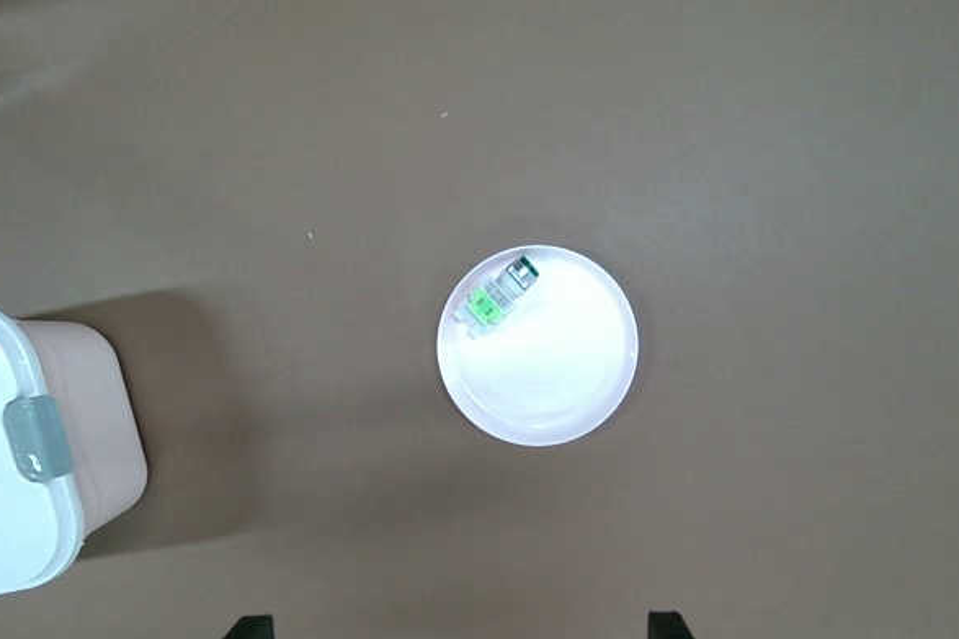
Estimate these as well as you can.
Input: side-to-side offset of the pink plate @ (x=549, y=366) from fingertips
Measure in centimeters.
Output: right by 5.8 cm
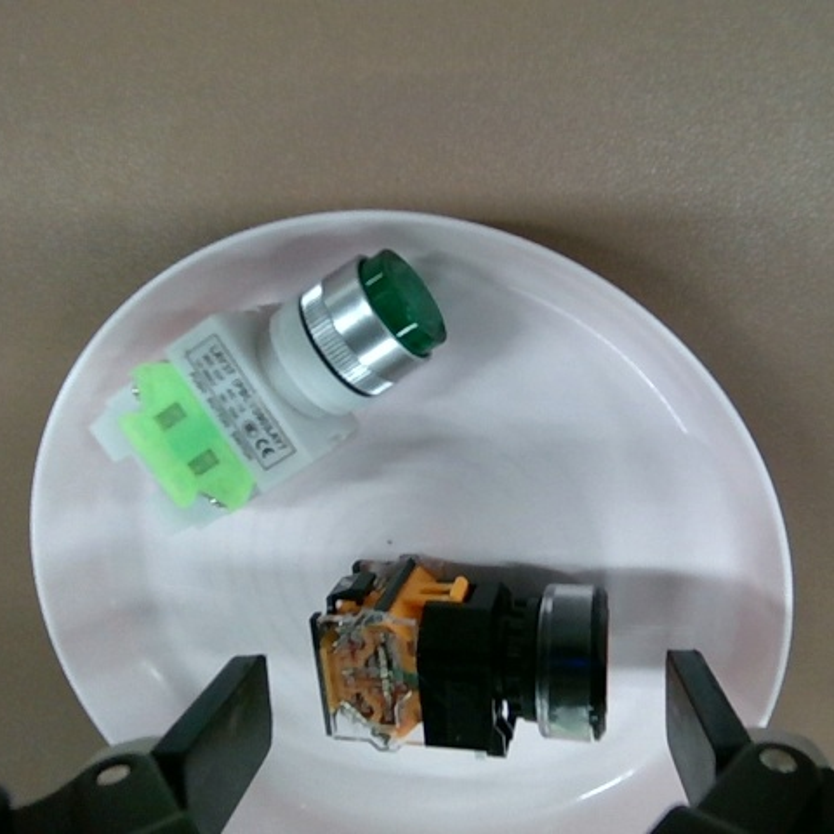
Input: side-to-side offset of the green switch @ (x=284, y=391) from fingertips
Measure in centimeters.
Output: left by 3.7 cm
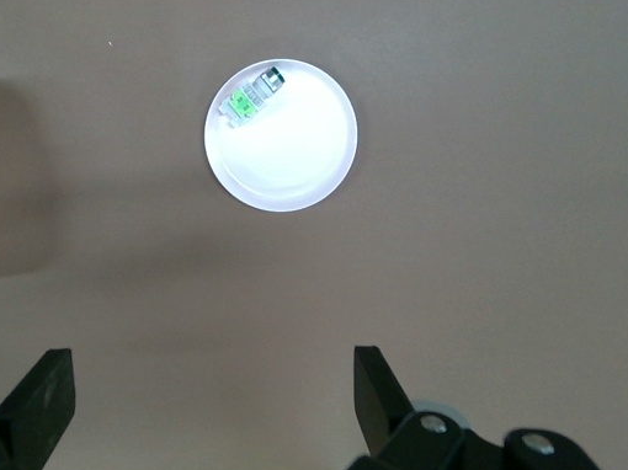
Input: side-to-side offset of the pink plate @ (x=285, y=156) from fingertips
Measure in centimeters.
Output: right by 6.4 cm
